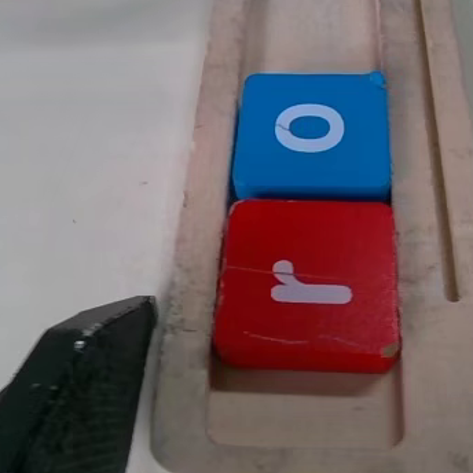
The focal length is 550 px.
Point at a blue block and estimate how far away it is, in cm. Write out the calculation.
Position in the image: (312, 139)
Endpoints: (237, 136), (388, 136)
Apparent span = 388 - 237 = 151 px
Physical span ≈ 3.0 cm
Distance from the camera = focal length · physical span / apparent span = 550 · 3.0 / 151 = 10.9 cm
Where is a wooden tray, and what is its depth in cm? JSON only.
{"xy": [428, 425], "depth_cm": 8.6}
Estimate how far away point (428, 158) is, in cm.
11.1
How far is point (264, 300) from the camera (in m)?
0.092
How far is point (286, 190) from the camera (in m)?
0.102
